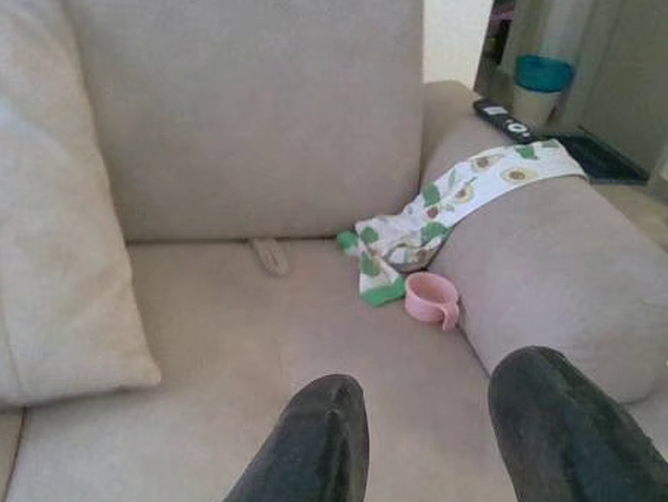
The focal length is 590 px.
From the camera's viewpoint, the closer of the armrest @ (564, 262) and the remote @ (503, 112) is the armrest.
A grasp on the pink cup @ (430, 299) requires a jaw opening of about 76 mm.
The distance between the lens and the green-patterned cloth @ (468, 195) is 873 mm.
